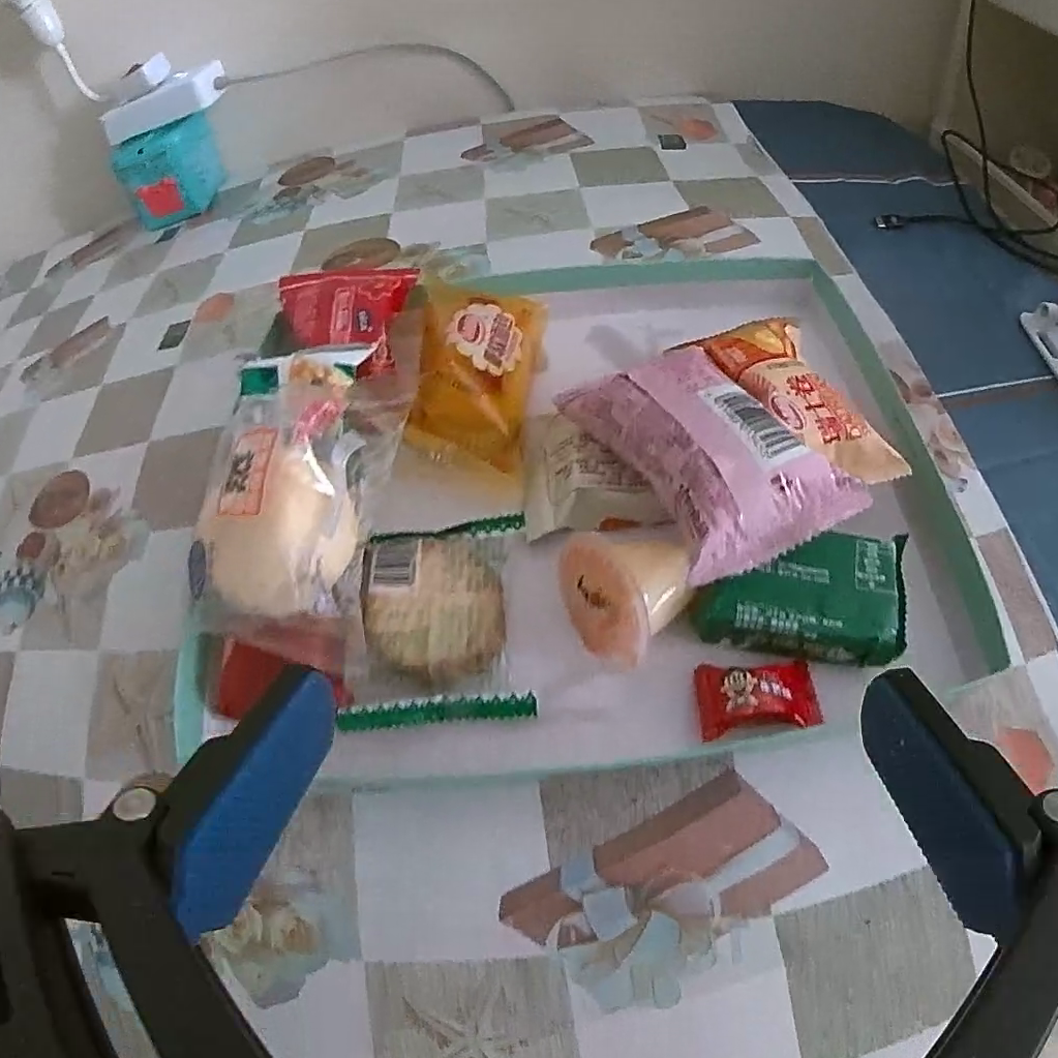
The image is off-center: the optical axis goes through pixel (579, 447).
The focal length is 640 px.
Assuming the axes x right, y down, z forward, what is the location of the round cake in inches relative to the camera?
(-2.2, 1.6, 8.4)
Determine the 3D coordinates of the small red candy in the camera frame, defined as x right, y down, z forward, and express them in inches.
(2.1, 2.8, 7.7)
